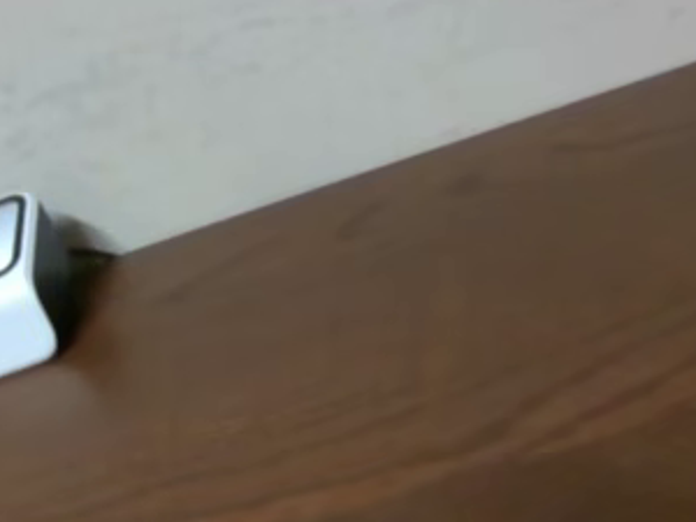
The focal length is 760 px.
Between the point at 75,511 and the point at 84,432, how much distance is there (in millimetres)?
61

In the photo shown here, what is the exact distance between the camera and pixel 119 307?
1.765 ft

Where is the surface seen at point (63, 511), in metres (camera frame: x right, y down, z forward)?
(-0.143, 0.126, 0.375)

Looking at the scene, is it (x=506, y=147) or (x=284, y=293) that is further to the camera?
(x=506, y=147)

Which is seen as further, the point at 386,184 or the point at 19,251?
the point at 386,184

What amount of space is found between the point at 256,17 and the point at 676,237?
1.034 feet

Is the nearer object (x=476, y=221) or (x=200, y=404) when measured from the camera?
(x=200, y=404)

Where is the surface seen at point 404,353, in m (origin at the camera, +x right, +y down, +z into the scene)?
(0.029, 0.048, 0.391)

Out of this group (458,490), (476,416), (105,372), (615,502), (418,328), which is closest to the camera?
(615,502)

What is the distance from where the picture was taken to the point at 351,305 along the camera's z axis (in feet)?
1.459

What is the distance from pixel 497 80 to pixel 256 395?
307 mm

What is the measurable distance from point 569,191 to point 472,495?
23.7 cm

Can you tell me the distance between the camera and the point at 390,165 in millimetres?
587

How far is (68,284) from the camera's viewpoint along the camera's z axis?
1.847ft

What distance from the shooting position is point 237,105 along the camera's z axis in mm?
560

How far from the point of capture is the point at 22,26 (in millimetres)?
525

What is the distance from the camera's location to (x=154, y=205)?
593 millimetres

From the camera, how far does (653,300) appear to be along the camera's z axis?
362mm

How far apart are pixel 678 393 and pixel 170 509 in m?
0.232

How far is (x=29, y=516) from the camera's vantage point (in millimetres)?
380

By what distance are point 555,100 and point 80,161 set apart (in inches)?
14.35

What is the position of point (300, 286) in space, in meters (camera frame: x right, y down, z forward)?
(-0.030, 0.016, 0.479)

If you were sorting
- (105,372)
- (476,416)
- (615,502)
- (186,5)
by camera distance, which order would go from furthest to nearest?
(186,5)
(105,372)
(476,416)
(615,502)
